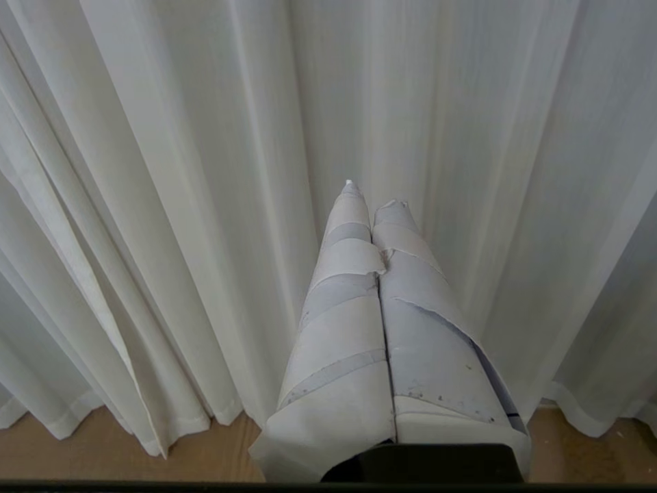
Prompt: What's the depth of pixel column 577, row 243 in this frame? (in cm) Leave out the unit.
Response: 75.5

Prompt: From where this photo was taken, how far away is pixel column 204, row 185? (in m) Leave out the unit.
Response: 0.690

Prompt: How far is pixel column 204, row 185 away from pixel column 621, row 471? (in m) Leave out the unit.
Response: 1.204

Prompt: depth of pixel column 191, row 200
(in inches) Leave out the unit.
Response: 28.1

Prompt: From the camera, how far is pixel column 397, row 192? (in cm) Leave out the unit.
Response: 67.5

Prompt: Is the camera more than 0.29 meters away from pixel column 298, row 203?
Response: yes

